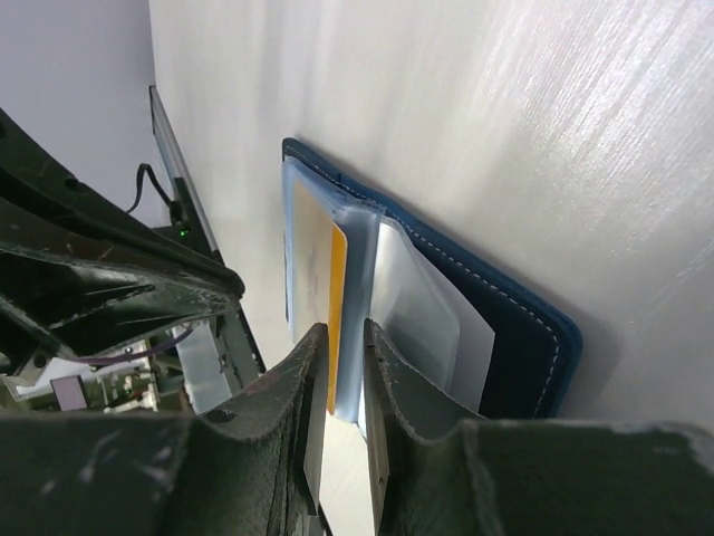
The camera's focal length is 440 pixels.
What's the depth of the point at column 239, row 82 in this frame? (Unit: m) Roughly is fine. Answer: 0.26 meters.
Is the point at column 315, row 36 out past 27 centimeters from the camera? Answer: No.
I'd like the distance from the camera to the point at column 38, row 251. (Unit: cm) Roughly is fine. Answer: 16 centimeters.
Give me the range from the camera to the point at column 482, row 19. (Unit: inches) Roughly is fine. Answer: 4 inches.
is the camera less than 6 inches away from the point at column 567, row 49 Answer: Yes.
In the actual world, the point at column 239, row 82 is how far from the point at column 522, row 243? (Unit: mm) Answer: 221 millimeters.
